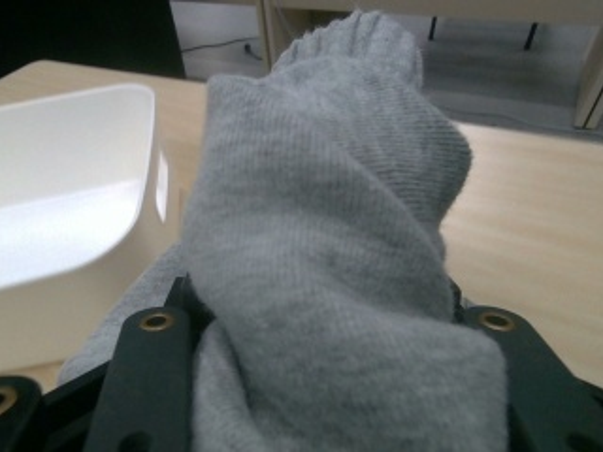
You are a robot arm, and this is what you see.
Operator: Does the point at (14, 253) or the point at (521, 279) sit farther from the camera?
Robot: The farther one is the point at (14, 253).
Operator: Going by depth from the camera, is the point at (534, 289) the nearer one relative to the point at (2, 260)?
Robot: yes
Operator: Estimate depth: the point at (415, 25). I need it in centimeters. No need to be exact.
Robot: 222 centimetres.
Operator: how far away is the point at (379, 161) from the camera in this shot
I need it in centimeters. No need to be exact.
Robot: Roughly 8 centimetres.
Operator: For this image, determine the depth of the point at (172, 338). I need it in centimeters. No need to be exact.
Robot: It's 7 centimetres away.
